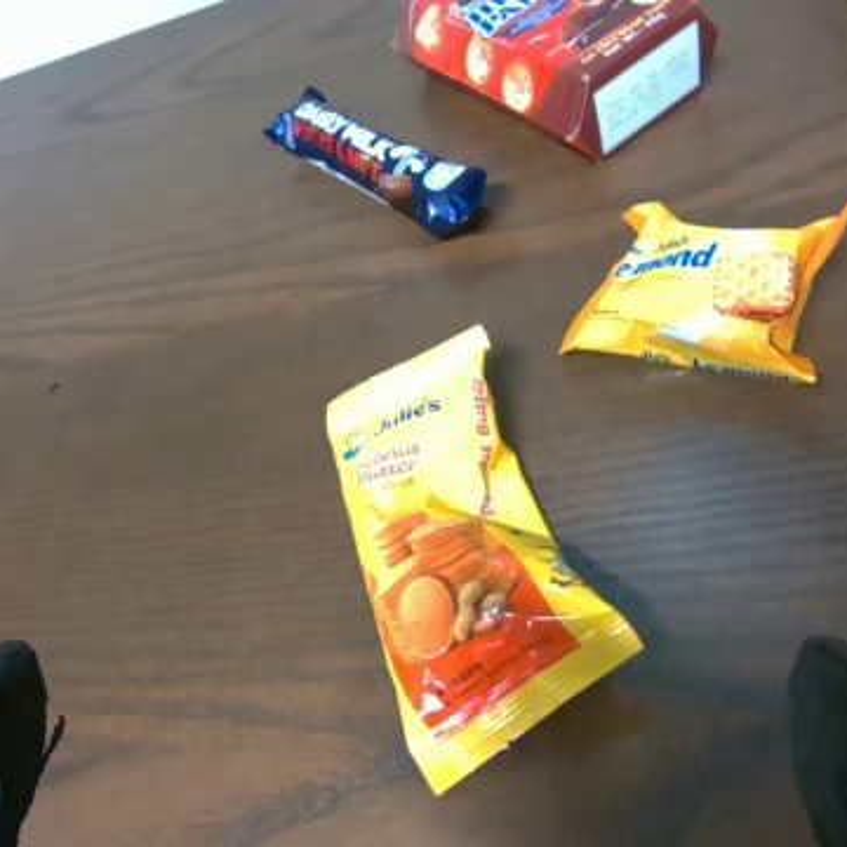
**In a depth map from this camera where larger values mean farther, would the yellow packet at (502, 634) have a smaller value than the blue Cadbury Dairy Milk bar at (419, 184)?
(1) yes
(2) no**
1

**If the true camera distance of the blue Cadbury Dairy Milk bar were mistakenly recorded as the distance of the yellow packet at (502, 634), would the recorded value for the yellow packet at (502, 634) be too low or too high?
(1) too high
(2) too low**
1

